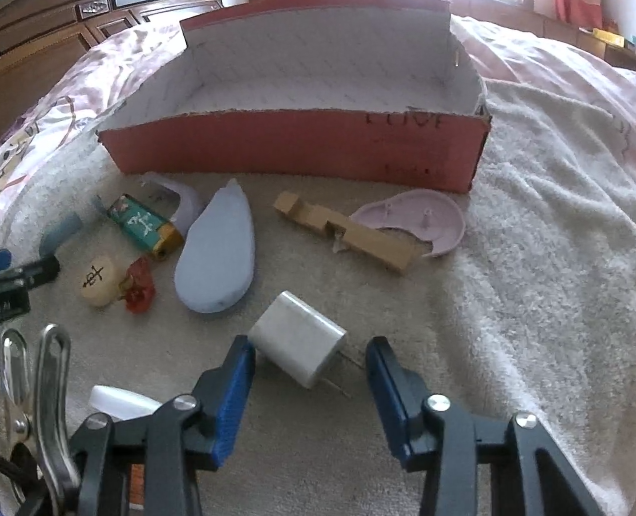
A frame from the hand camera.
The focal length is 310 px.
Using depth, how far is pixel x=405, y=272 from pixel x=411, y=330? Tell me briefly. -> Straight line: 2.9 cm.
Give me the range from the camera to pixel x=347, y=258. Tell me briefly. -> It's 14.9 cm away.
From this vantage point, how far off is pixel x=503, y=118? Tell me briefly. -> 21.1 cm or so.
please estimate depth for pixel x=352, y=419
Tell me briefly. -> 10.8 cm.
